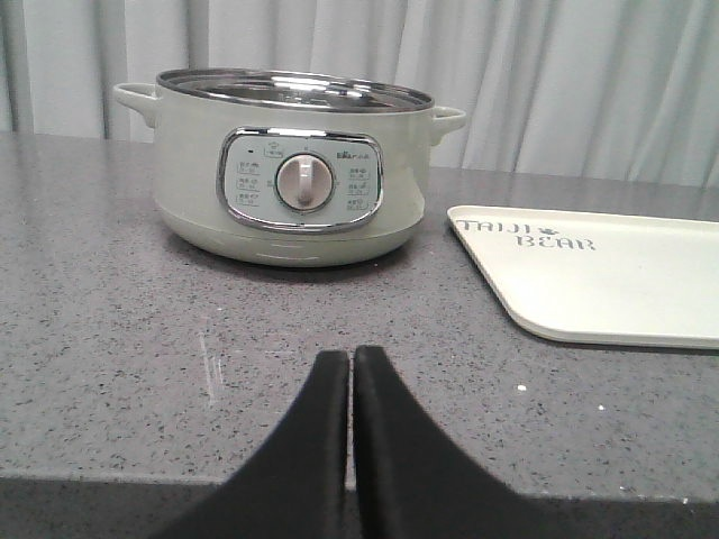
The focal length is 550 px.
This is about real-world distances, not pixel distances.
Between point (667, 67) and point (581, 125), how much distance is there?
142 millimetres

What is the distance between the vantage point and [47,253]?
44.2 cm

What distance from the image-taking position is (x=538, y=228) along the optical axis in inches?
23.25

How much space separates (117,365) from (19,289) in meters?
0.125

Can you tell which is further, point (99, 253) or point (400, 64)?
point (400, 64)

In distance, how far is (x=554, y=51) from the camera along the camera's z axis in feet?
2.609

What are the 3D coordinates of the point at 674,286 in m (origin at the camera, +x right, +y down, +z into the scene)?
(0.280, 0.035, 0.473)

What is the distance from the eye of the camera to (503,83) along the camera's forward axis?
80.1 centimetres

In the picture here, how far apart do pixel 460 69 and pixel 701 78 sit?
36.6 centimetres

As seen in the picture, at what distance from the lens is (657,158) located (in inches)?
33.84

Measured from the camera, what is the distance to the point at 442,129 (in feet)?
1.582

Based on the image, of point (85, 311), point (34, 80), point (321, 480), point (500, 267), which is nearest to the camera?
point (321, 480)

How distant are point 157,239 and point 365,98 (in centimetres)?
25.1

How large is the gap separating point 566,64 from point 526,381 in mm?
611

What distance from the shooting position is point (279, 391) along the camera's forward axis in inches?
11.97

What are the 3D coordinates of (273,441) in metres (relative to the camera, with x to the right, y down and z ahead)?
(-0.010, 0.028, 0.081)

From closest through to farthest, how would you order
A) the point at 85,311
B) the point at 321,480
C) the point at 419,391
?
the point at 321,480, the point at 419,391, the point at 85,311

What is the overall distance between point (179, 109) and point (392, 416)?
0.365 meters

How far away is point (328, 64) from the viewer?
0.791m

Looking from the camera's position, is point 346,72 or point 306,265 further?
point 346,72

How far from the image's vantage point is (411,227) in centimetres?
46.9

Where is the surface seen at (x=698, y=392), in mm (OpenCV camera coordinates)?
(215, 89, 338)

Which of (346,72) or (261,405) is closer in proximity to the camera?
(261,405)
